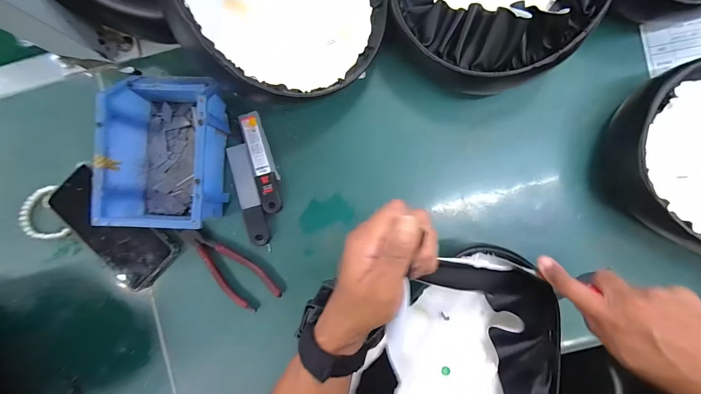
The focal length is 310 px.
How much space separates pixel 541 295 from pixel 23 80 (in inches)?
30.81

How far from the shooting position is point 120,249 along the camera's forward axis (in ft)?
1.323

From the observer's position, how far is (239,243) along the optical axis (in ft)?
1.322

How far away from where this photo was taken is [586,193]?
38.5cm

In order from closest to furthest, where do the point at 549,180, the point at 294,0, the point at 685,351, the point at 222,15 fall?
the point at 685,351 < the point at 222,15 < the point at 294,0 < the point at 549,180

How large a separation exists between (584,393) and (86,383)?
0.883 m

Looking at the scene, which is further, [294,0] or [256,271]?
[256,271]

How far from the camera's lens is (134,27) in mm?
408

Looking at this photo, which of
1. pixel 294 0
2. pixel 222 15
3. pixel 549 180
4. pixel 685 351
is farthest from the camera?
pixel 549 180

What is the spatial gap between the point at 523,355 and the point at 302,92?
37.0 cm

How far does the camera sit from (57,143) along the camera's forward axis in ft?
2.771

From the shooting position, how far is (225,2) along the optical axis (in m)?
0.300

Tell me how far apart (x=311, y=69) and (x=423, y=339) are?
1.061 ft

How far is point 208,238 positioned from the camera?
407mm

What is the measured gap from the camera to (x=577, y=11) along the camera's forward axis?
31.9cm

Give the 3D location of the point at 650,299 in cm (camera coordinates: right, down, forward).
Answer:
(24.0, 8.2, 25.2)

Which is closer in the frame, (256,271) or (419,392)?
(419,392)

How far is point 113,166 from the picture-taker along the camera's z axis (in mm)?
359

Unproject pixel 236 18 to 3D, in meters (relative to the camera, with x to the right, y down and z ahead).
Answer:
(-0.112, -0.175, 0.309)

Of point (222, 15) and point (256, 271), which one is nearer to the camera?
point (222, 15)

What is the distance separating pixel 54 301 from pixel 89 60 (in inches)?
12.73

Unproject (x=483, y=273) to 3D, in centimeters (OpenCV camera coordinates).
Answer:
(12.8, 7.3, 30.3)

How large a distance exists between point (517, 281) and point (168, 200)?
0.425 m
